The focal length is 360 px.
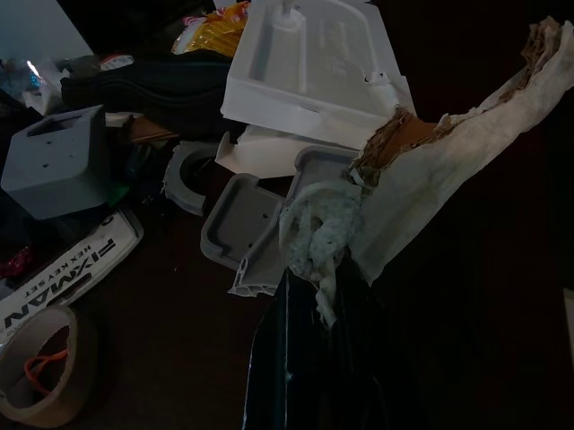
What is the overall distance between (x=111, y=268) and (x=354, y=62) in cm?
19.9

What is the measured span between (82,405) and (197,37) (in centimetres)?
30.5

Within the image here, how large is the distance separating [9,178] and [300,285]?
7.86 inches

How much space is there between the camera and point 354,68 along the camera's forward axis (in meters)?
0.226

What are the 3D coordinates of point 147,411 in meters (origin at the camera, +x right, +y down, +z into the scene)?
(-0.062, 0.089, 0.159)

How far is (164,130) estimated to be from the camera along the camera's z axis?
266mm

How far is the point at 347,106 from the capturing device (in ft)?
0.610

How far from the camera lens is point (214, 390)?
0.515 ft

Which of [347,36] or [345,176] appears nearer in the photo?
[345,176]

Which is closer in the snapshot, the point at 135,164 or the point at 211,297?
the point at 211,297

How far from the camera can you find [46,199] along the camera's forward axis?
0.206 m

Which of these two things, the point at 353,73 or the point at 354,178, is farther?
the point at 353,73

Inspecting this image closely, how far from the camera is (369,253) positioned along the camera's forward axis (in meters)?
0.101

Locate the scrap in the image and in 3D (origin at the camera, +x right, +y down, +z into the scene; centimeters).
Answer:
(431, 188), at (4.3, -0.6, 10.9)

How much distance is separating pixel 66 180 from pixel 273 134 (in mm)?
118

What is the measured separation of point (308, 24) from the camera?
0.263 metres

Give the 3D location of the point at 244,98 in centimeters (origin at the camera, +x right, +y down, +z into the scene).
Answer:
(-2.2, -5.7, 18.6)

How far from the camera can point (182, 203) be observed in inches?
8.87
